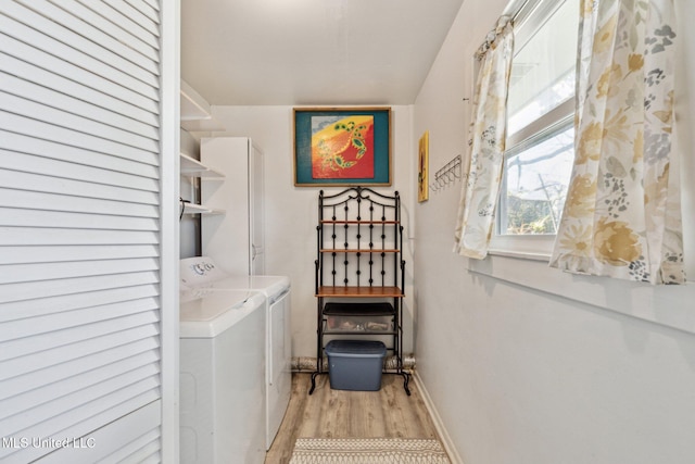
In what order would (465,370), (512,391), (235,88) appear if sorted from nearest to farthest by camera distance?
(512,391) < (465,370) < (235,88)

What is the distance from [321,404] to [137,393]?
1.69 meters

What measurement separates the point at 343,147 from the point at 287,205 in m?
0.74

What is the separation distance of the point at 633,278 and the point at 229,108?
119 inches

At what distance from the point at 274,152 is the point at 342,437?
2.28m

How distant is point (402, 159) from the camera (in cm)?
282

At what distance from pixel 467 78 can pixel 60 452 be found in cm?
185

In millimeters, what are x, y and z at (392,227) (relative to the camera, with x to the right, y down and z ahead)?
(411, -40, 2814)

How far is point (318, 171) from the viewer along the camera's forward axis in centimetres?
278

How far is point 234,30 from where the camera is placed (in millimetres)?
1764

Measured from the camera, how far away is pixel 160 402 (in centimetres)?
84

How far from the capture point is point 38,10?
1.97ft

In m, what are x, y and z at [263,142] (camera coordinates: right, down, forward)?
(-0.77, -0.81, 2.82)

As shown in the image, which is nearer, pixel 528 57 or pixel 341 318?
pixel 528 57

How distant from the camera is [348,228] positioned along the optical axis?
280cm

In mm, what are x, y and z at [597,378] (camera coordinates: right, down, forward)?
(573, 336, 707)

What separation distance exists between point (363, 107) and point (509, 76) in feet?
5.87

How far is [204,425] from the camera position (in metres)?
1.08

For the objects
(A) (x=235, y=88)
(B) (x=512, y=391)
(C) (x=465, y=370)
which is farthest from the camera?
(A) (x=235, y=88)

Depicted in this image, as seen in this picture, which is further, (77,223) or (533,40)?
(533,40)

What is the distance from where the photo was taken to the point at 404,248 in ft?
9.23

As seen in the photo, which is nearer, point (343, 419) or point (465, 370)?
point (465, 370)

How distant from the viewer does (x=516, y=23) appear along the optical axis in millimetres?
1107
